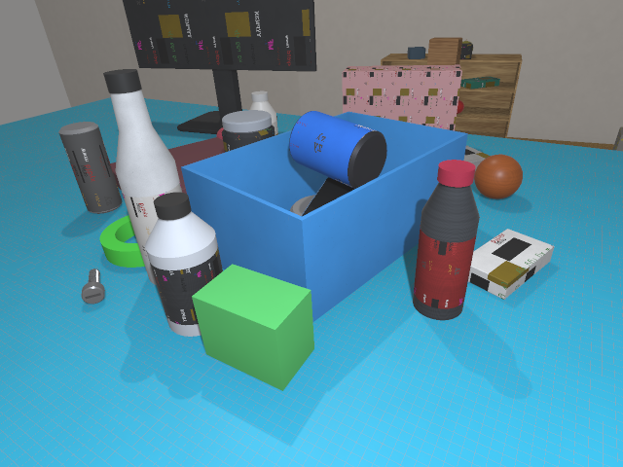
Prompt: Where along the depth axis is the can seen at <91, 166>, counting from the camera? Reply in plain English.
Response: The depth is 606 millimetres.

Prompt: I want to know how far the spot at <252, 28> is from the camera. Reply in plain English.
Response: That's 907 millimetres.

Prompt: Find the distance between the block seen at <256, 324> and the can seen at <91, 166>. Reply in plain English.
Response: Just about 441 millimetres.

Prompt: distance from camera to the block seen at <256, 324>? Reply in plain English.
Response: I'd estimate 316 millimetres.

